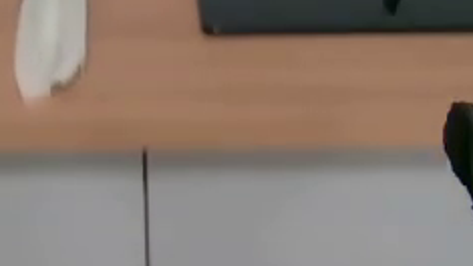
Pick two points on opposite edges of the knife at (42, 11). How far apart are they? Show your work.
True size ≈ 4.5 cm
Edge pixels: (18, 10), (86, 14)
Apparent size = √((86 - 18)² + (14 - 10)²) = 68 px
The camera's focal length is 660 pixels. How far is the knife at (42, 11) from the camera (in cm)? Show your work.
Distance = focal length · true size / apparent size = 660 · 4.5 / 68 = 43.7 cm
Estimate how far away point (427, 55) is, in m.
0.398
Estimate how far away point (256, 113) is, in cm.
34.6
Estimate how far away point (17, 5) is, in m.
0.458
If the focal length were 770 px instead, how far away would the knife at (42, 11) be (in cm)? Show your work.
Distance = focal length · true size / apparent size = 770 · 4.5 / 68 = 51.0 cm
